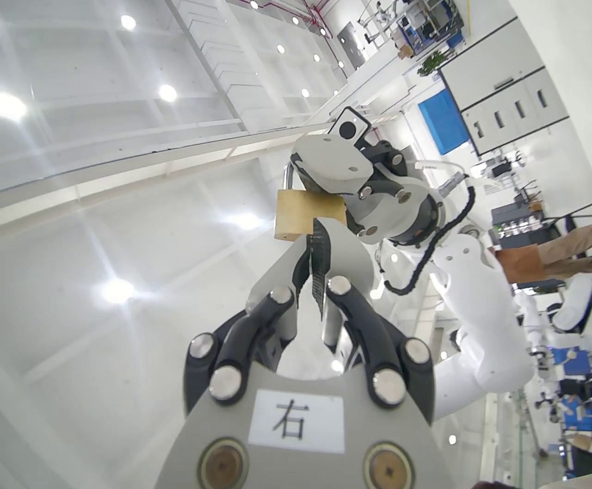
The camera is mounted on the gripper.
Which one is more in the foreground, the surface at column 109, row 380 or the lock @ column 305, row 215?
the lock @ column 305, row 215
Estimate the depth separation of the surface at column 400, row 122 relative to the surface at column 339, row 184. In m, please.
roughly 5.85 m
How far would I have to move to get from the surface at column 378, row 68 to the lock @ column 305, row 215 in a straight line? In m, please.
roughly 5.98 m
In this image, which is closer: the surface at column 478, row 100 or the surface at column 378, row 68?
the surface at column 478, row 100
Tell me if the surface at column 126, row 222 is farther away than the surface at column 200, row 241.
nope
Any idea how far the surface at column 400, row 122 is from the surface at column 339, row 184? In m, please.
roughly 7.06 m
